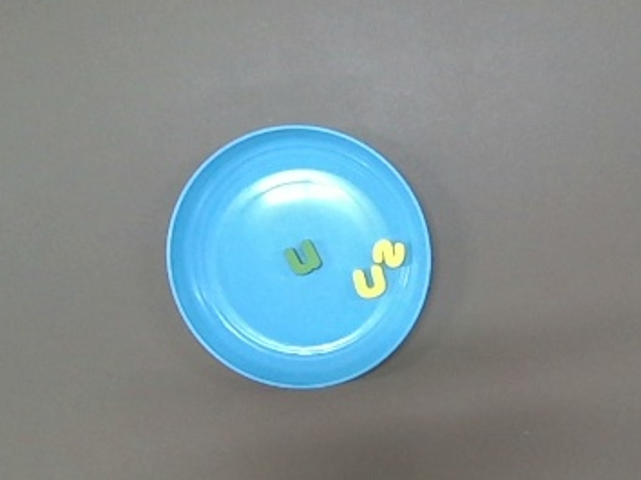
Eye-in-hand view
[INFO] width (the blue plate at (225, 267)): 19.9 centimeters
